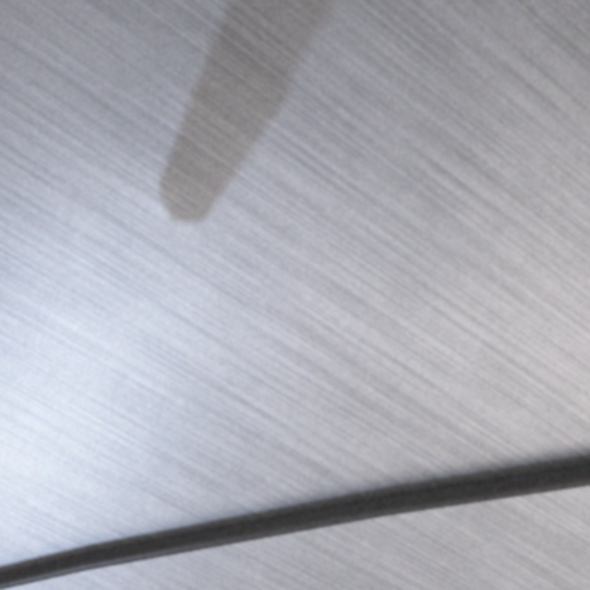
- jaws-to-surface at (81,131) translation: Left: 1.5 inches; up: 2.5 inches; forward: 1.1 inches
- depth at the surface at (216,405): 5.1 inches
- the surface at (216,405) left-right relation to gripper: Left
